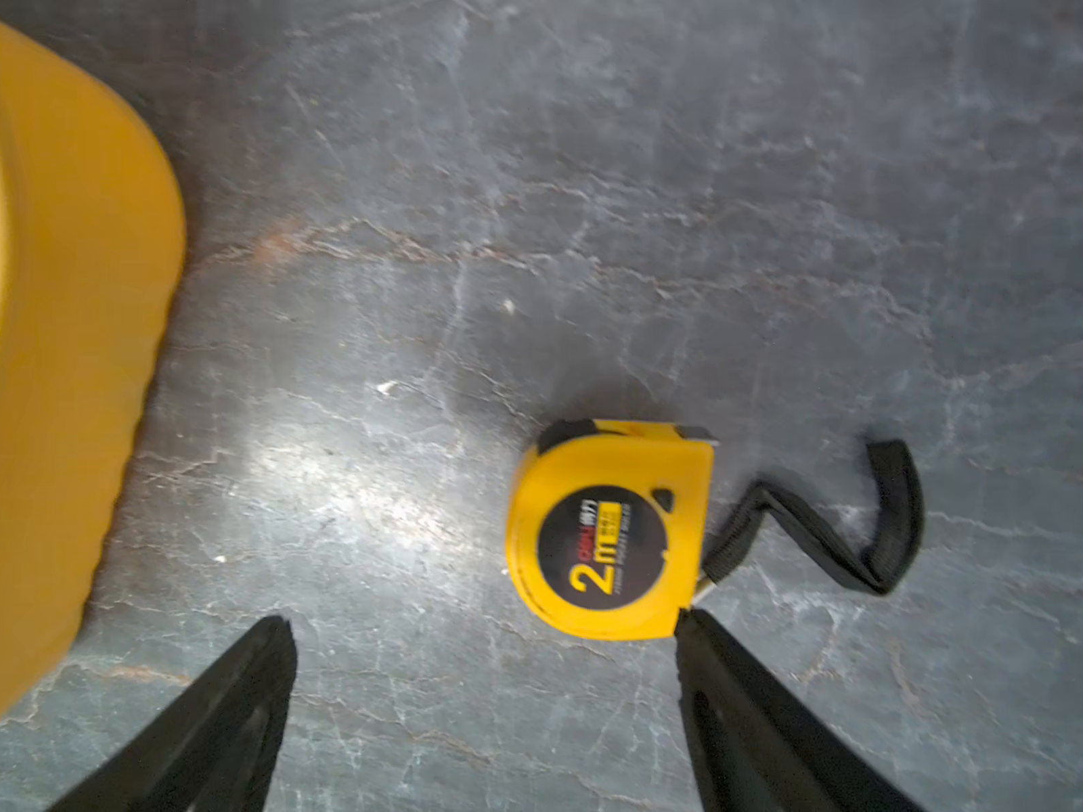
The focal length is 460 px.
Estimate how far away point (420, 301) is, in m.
0.14
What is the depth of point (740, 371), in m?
0.14
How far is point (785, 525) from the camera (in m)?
0.14
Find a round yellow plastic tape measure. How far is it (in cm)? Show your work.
Location: (613, 480)
Opposite edges: (509, 516), (702, 539)
Size in pixels = √((702 - 509)² + (539 - 516)²) = 194 px
True size ≈ 5.2 cm
Distance from the camera = focal length × true size / size in pixels = 460 × 5.2 / 194 = 12.3 cm
